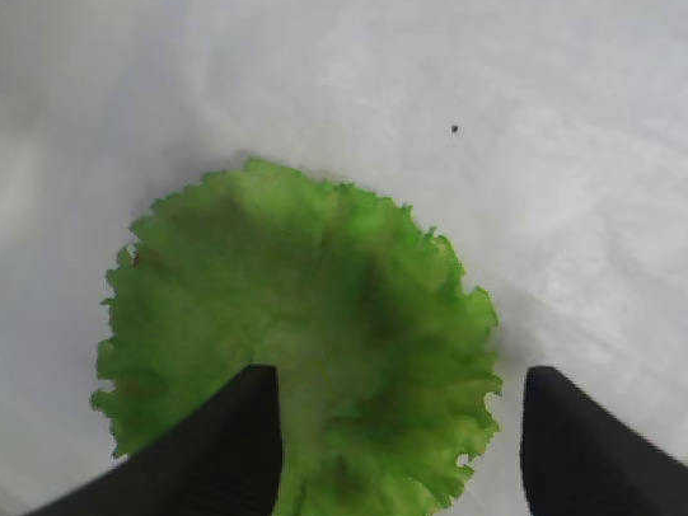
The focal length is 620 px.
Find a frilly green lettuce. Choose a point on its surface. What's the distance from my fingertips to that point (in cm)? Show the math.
Where the fingertips would meet: pixel (404, 397), depth ~ 12.2 cm
Frilly green lettuce: pixel (266, 264), depth ~ 17.4 cm
Ahead = object depth - fingertip depth = 17.4 - 12.2 = 5.2 cm
Right of the fingertips ~ -3.9 cm
Down from the fingertips ~ -2.7 cm
Total distance = sqrt(ahead**2 + right**2 + down**2) = sqrt(5.2**2 + (-3.9)**2 + (-2.7)**2) = 7.0 cm
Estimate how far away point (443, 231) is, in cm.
18.1
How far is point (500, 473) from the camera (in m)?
0.187
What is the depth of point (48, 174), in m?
0.200
